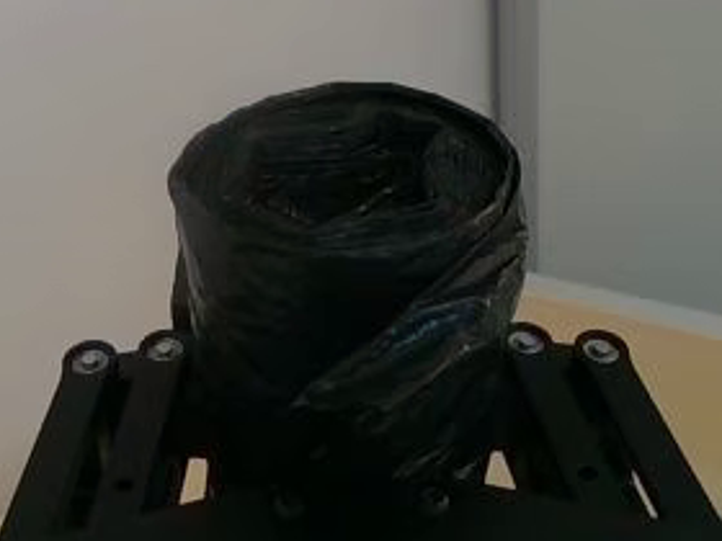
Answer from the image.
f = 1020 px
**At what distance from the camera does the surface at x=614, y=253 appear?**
Around 82.3 centimeters

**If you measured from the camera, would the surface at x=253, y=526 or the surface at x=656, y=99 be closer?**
The surface at x=253, y=526

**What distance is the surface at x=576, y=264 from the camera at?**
Around 84.0 centimeters

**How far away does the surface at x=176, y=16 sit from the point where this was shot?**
Around 46.4 centimeters

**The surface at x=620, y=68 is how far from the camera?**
Around 76.3 centimeters

